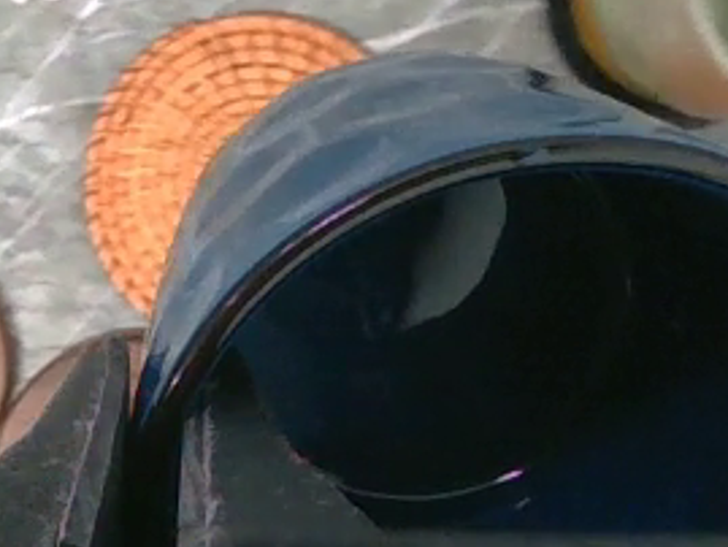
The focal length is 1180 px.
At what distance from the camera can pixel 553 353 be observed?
0.653 feet

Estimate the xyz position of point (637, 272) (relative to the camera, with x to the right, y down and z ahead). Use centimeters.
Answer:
(4.2, 0.0, 19.1)

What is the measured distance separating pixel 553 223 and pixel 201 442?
0.358 feet

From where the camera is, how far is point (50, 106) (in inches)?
14.24

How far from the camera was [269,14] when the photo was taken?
1.196 feet

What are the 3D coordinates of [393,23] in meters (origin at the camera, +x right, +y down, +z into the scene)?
(0.008, -0.080, 0.374)

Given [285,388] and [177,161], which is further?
[177,161]

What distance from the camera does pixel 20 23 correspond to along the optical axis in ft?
1.170

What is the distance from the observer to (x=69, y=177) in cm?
36.6

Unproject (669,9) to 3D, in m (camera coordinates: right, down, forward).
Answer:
(0.076, -0.067, 0.305)

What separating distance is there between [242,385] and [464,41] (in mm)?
275

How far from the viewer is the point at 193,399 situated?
11.3cm

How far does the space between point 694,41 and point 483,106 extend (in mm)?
181

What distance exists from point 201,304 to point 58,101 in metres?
0.262

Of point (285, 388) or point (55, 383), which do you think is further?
point (55, 383)

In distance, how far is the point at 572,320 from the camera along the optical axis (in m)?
0.199

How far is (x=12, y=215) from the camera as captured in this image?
0.365 m

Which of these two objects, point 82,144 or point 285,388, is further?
point 82,144

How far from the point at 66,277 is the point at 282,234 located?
26.8 cm

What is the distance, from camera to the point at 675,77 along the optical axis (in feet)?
1.082
